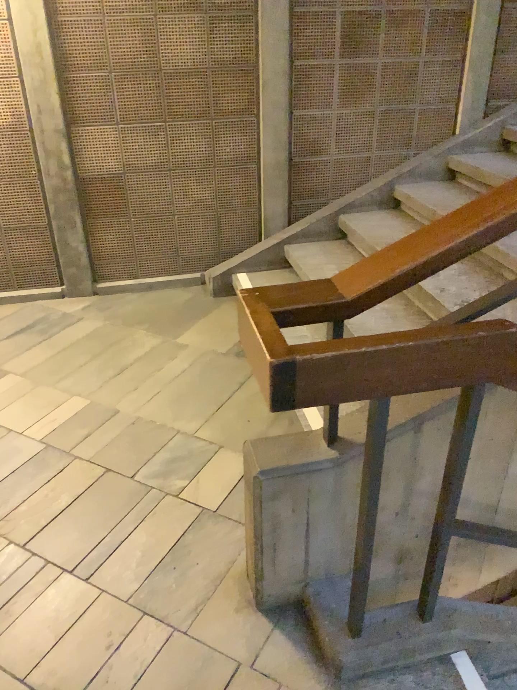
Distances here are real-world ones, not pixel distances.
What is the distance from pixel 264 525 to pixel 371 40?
276 cm

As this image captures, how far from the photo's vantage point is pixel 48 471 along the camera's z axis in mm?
2105

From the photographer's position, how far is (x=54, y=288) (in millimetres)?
3404

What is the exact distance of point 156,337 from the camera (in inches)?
118

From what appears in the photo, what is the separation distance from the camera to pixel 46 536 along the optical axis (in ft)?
6.02

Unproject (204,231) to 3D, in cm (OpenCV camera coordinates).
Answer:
(-32, -64, 344)

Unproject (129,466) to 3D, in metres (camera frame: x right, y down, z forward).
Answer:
(-0.48, 0.48, 2.12)

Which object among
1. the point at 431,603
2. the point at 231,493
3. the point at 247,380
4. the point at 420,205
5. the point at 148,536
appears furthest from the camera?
the point at 420,205

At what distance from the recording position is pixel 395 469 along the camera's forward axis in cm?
144

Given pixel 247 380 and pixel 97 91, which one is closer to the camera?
pixel 247 380

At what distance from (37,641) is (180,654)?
39 centimetres

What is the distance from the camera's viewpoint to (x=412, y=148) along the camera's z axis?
3.47 meters

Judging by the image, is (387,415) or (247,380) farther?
(247,380)

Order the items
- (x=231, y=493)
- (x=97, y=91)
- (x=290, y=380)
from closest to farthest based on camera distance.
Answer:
(x=290, y=380) < (x=231, y=493) < (x=97, y=91)

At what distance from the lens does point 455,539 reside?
1692mm

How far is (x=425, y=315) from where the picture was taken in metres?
2.32

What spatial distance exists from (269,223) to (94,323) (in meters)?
1.19

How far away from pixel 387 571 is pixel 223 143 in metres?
2.45

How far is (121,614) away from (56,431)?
0.93m

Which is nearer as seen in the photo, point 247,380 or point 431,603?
point 431,603

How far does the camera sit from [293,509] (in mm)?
1434

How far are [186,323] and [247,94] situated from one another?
1.30 m

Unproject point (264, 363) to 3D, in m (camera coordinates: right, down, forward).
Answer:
(0.01, 0.05, 1.03)
